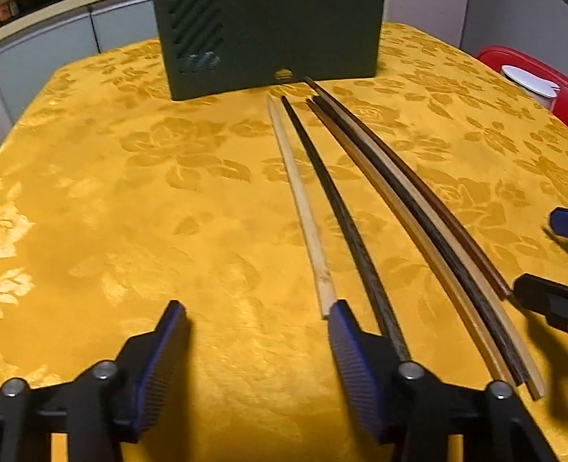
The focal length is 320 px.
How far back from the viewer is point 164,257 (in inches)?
5.90

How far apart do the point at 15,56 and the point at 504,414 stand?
1139 mm

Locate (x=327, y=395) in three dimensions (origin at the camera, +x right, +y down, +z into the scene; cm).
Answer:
(1.7, 6.1, 10.9)

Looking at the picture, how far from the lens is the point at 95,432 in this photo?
0.05 m

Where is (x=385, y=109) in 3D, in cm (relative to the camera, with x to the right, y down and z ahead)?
(8.9, -10.3, 25.5)

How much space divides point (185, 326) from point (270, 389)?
0.138 feet

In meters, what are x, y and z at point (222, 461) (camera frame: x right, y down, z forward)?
(-0.020, 0.081, 0.091)

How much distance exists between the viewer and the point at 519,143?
0.24 m

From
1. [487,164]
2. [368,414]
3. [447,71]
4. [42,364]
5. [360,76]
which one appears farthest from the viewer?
[447,71]

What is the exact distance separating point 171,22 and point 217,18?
0.04 m

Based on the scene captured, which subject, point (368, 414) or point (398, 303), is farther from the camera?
point (398, 303)

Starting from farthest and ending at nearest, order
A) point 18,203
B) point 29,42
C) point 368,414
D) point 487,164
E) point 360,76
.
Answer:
point 29,42
point 360,76
point 487,164
point 18,203
point 368,414

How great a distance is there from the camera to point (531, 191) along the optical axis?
0.632ft

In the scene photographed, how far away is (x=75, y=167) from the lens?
0.658ft

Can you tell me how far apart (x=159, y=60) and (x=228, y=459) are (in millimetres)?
416

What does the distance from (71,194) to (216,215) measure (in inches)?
4.17

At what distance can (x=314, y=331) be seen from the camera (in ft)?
0.42

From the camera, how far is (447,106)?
270mm

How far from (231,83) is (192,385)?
249mm

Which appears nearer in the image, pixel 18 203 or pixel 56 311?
pixel 56 311

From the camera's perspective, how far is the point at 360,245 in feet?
0.50

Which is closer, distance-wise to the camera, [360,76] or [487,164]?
[487,164]

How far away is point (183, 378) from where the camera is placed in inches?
4.40
